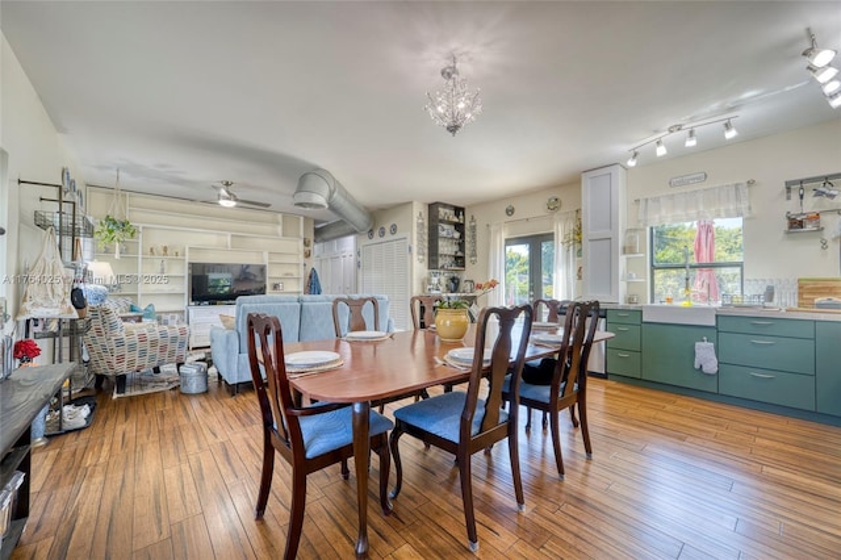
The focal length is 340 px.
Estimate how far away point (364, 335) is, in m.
2.308
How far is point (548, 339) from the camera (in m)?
2.180
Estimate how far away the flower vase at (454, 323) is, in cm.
209.4
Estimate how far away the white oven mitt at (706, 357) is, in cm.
326.8
